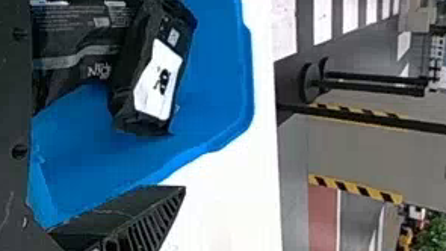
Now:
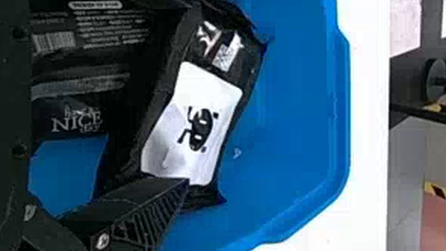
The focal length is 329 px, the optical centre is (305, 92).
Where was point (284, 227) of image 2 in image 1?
[220, 142]
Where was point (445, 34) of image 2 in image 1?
[316, 41]
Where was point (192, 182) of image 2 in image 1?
[159, 115]
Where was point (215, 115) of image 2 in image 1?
[170, 73]
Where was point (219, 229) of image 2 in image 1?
[178, 145]
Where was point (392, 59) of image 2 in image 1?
[274, 64]
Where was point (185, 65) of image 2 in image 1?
[156, 40]
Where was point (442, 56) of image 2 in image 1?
[315, 61]
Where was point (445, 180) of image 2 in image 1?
[325, 170]
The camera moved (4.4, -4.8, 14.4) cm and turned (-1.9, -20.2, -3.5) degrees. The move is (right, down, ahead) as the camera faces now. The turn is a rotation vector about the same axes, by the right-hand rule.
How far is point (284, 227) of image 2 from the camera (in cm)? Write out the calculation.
Same point in image 1: (220, 142)
Lens distortion: small
Corrected for the turn = (220, 142) rotated by (1.9, 20.2, 3.5) degrees = (336, 128)
Parallax in y = 128 − 227 = -99 px
Pixels from centre = 128 − 92 = 36 px
Depth = (focal length × move down − pixels from centre × move ahead) ÷ parallax = (329 × (-4.8) − 36 × 14.4) ÷ (-99) = (-1579.2 − 518.4) ÷ (-99) = -2097.6 ÷ (-99) = 21.2 cm
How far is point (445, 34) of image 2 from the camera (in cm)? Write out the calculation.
Same point in image 1: (316, 41)
Lens distortion: small
Corrected for the turn = (316, 41) rotated by (1.9, 20.2, 3.5) degrees = (443, 30)
Parallax in y = 30 − 34 = -4 px, too small to triangulate
Depth ≈ 237.1 cm
